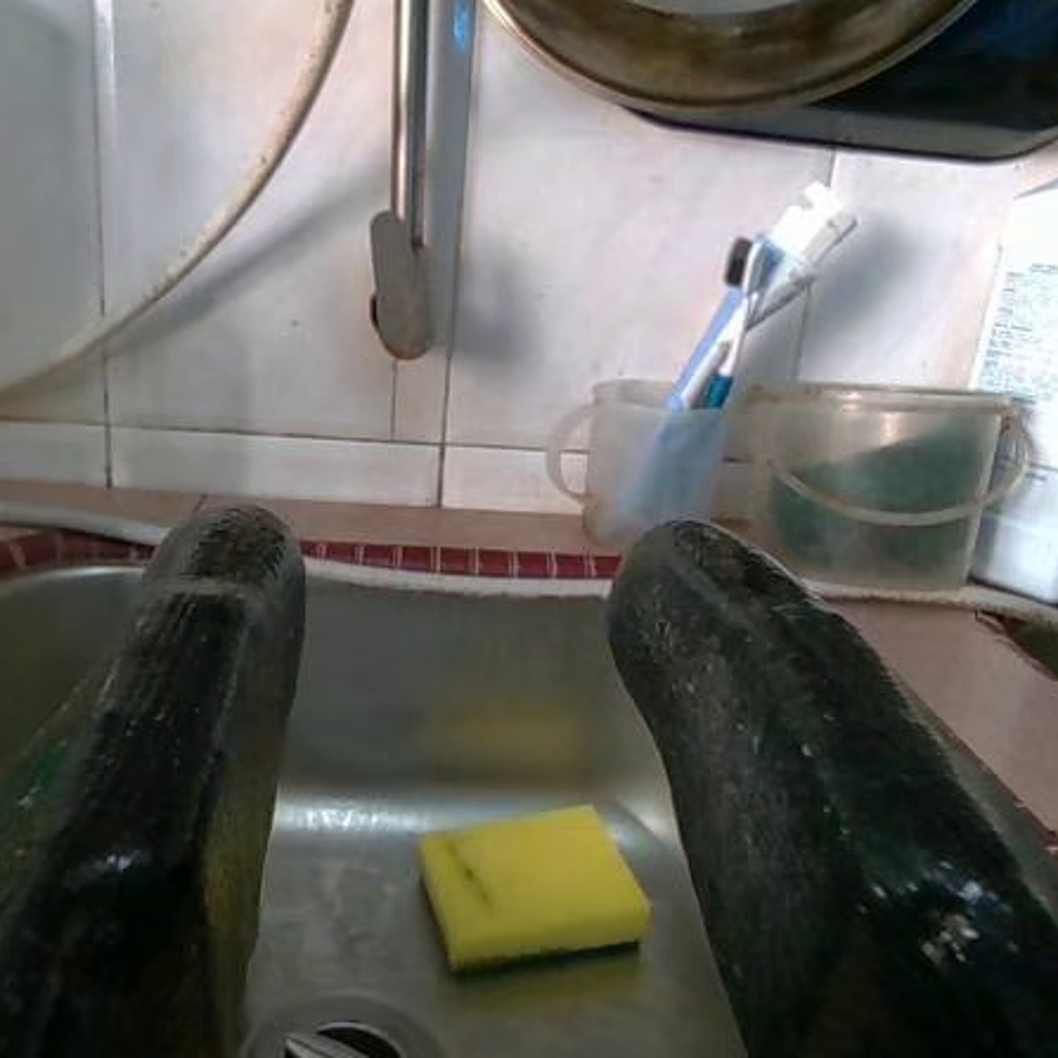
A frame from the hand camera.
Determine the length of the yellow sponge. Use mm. 97
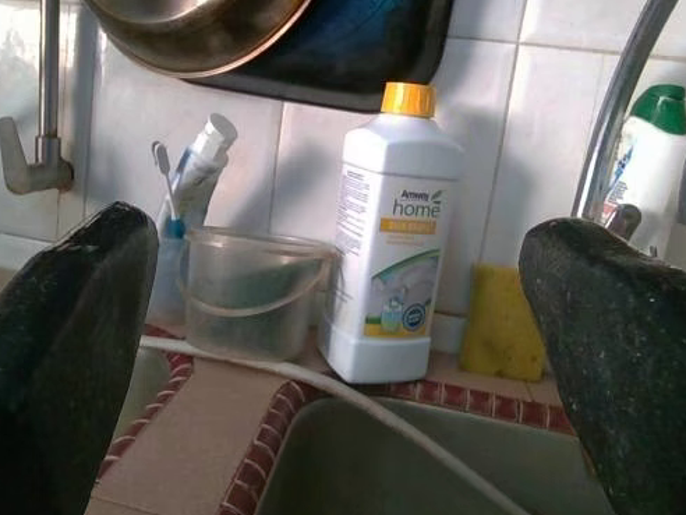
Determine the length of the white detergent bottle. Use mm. 225
